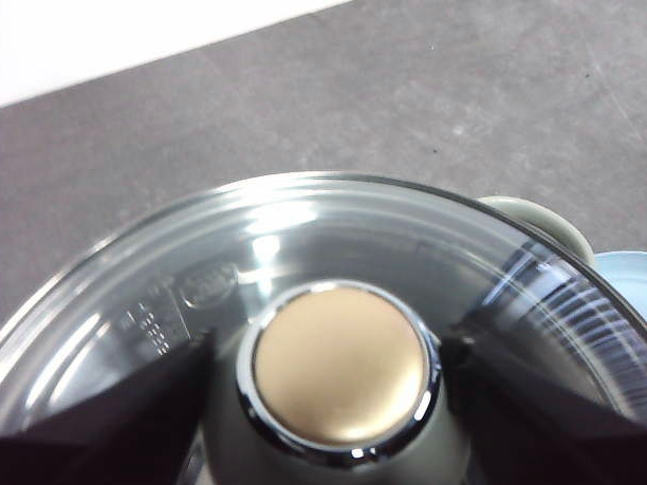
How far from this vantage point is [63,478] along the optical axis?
0.070 m

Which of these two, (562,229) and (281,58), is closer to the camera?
(562,229)

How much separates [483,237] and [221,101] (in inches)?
14.21

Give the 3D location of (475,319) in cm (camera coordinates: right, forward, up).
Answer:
(6.2, 19.5, -3.2)

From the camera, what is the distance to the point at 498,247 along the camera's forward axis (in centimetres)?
20.2

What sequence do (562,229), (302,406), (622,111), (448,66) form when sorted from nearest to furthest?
(302,406)
(562,229)
(622,111)
(448,66)

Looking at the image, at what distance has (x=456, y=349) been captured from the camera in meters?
0.122

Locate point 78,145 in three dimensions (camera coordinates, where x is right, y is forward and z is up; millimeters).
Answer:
(-226, 450, 90)

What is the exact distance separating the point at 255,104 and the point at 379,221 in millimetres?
315

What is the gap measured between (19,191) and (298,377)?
0.403 m

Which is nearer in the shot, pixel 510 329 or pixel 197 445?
pixel 197 445

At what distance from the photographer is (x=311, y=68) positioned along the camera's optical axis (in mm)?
530

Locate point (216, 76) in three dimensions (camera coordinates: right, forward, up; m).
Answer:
(-0.115, 0.520, 0.178)

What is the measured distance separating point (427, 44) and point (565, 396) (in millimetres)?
539

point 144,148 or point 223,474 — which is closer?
point 223,474

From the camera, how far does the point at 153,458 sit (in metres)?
0.096

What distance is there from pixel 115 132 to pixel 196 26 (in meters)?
0.171

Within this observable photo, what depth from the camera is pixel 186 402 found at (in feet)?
0.361

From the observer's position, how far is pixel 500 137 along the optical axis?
0.453 meters

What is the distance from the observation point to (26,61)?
476mm

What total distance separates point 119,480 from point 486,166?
1.326 feet

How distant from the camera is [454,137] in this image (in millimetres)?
453

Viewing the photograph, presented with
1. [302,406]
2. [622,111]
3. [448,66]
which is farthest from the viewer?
[448,66]
